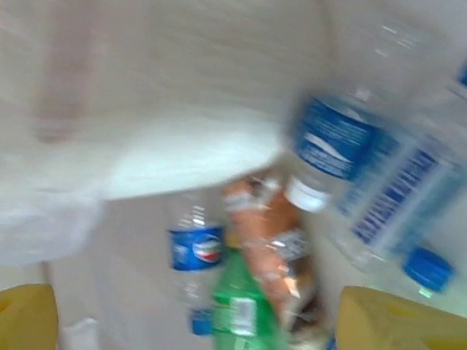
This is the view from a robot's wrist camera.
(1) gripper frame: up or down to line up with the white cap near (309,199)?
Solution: down
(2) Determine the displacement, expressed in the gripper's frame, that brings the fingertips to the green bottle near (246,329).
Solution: right 46 mm, then down 261 mm, then forward 225 mm
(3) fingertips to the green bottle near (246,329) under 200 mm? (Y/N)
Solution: N
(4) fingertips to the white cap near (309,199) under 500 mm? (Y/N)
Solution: Y
